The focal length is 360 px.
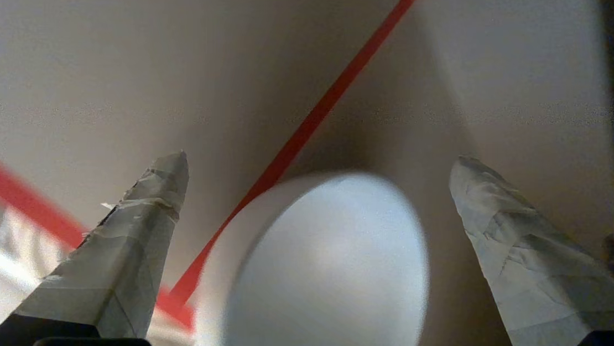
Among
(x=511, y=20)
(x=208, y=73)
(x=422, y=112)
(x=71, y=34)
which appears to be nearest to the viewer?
(x=71, y=34)

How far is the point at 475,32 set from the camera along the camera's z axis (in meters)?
0.265

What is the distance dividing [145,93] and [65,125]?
33mm

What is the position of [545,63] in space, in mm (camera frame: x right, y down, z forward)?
(164, -75, 257)

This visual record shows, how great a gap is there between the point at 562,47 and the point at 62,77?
0.937ft

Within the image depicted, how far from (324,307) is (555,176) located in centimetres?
25.6

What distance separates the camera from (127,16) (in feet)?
0.461

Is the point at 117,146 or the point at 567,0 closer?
the point at 117,146

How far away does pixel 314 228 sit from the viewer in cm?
17.5

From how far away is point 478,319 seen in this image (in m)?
0.375

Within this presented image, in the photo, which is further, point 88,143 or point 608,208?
point 608,208

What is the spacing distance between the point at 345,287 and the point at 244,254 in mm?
85

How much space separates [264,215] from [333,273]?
2.81 inches

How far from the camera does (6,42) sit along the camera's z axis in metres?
0.116

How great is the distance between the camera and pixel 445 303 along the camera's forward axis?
1.084ft

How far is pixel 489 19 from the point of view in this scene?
25.4cm

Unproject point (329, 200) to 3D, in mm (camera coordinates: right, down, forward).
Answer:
(10, 12, 163)

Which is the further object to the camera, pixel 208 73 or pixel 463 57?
pixel 463 57

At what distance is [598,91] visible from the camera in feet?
0.833

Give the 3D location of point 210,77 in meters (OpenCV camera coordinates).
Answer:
(-0.045, -0.044, 0.166)

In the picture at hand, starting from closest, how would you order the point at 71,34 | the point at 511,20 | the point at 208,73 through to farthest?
1. the point at 71,34
2. the point at 208,73
3. the point at 511,20

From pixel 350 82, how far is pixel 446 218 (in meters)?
0.167

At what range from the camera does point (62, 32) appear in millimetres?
126
